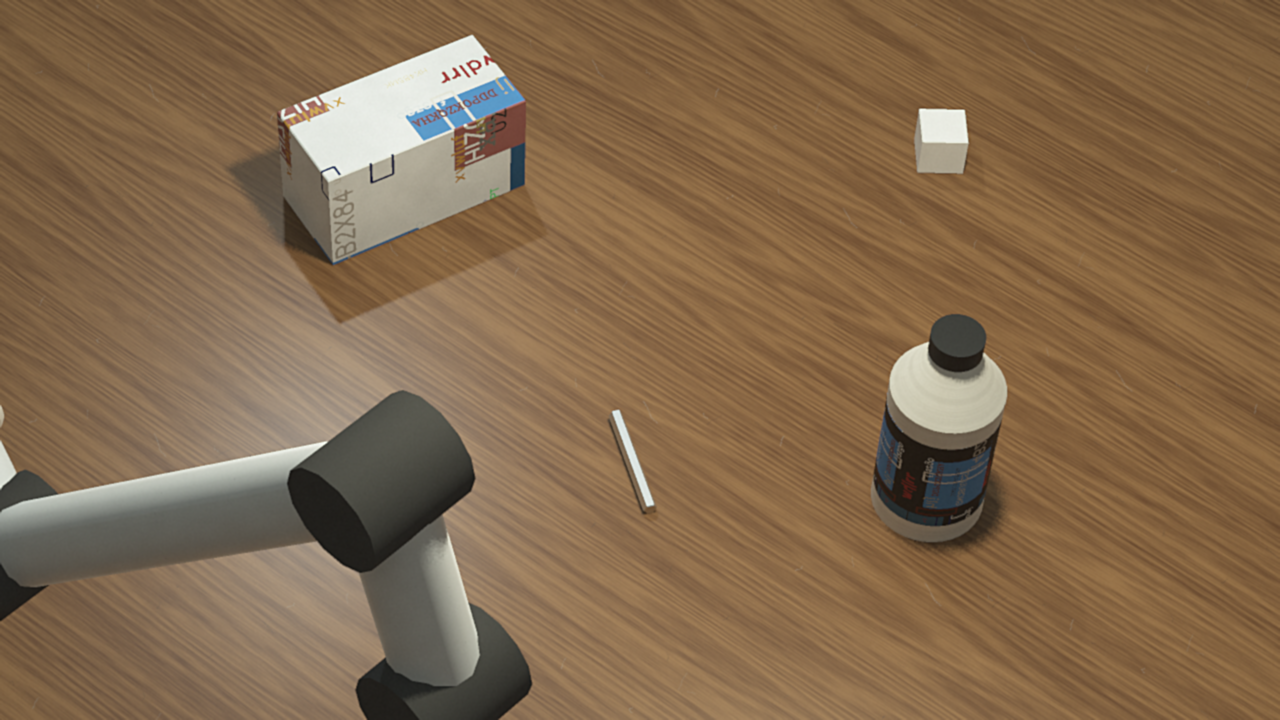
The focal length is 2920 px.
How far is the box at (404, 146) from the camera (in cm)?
181.1
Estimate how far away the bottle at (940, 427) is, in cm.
158.6
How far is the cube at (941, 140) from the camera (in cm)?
183.7
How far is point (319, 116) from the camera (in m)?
1.74
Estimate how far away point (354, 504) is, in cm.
122.7
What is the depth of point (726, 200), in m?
1.81
